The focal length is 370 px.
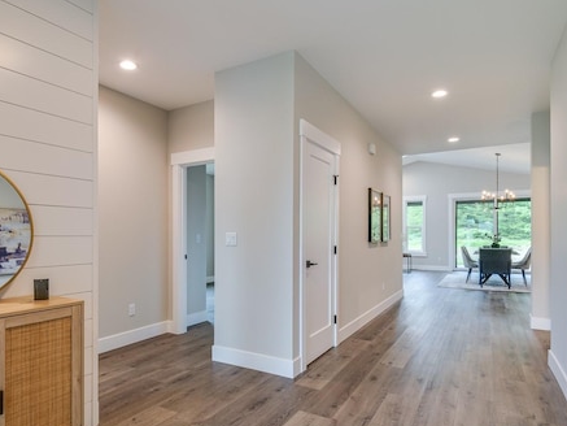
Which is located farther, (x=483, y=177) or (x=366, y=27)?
(x=483, y=177)

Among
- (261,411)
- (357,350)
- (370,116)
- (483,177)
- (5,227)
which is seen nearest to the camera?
(5,227)

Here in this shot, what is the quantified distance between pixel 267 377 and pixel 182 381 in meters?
0.69

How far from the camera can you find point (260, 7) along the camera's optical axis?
8.25ft

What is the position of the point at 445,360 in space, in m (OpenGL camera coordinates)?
(1.50, -1.38, -3.58)

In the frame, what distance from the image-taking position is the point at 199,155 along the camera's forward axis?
4.14 m

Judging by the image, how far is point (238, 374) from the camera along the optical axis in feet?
10.1

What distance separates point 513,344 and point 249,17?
4.09 metres

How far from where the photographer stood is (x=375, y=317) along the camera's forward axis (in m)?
5.28

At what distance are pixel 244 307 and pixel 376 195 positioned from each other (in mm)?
2985

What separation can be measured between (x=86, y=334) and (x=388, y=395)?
7.00 ft

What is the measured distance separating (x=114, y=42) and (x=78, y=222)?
1633 mm

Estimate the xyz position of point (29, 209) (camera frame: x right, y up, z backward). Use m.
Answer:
(-1.28, 0.02, -1.79)

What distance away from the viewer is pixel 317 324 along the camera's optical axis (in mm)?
3534

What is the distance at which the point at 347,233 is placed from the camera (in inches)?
170

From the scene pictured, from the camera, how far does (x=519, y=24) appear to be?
2.86 metres

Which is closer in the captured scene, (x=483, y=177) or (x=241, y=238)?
(x=241, y=238)

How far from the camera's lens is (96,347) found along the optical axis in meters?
2.12

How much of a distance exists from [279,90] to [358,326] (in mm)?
2990

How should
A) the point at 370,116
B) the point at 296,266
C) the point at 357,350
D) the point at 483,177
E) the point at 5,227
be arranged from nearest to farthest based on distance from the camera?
the point at 5,227 → the point at 296,266 → the point at 357,350 → the point at 370,116 → the point at 483,177

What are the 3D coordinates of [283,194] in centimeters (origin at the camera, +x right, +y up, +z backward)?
(-1, 15, -310)

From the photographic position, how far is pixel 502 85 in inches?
159
